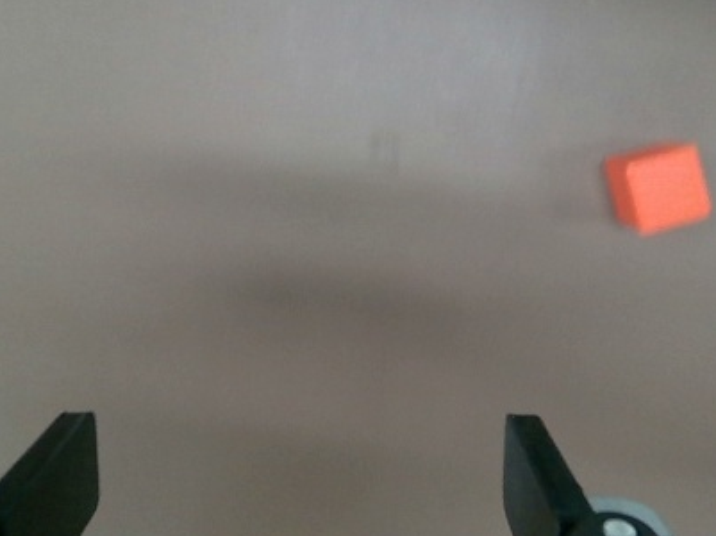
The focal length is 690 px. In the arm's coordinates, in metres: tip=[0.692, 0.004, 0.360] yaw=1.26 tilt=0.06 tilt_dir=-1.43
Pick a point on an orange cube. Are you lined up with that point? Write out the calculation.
Orange cube: at (659, 195)
Going straight down, the gripper lands at: (360, 193)
Offset right in the picture ~ 0.208 m
Offset up in the picture ~ 0.004 m
Picture right, in the arm's axes = (cos(yaw), sin(yaw)) = (cos(1.26), sin(1.26)) = (0.306, 0.952)
Picture up, in the arm's axes = (-sin(yaw), cos(yaw)) = (-0.952, 0.306)
Move = offset right * picture right + offset up * picture up = 0.208 * (0.306, 0.952) + 0.004 * (-0.952, 0.306) = (0.060, 0.199) m
Goal = tip + move = (0.692, 0.004) + (0.060, 0.199) = (0.752, 0.203) m
Length of the move = sqrt(0.060**2 + 0.199**2) = 0.208 m
Lined up (within 0.02 m)? 0.208 >= 0.02, so no
